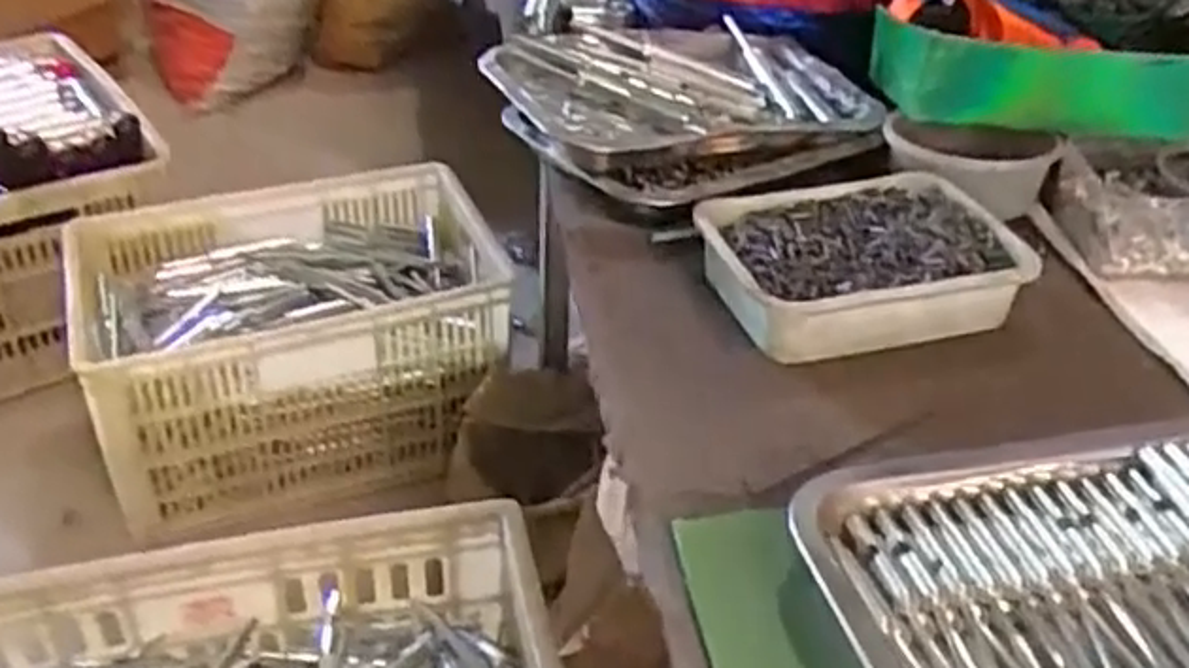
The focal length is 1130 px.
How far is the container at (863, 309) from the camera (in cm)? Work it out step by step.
Endpoints: (713, 290), (1030, 246)
Physical size ≈ 19.3 cm
Size in pixels = √((1030 − 713)² + (290 − 246)²) = 320 px
Depth = focal length × physical size ÷ size in pixels = 1130 × 19.3 ÷ 320 = 68.2 cm
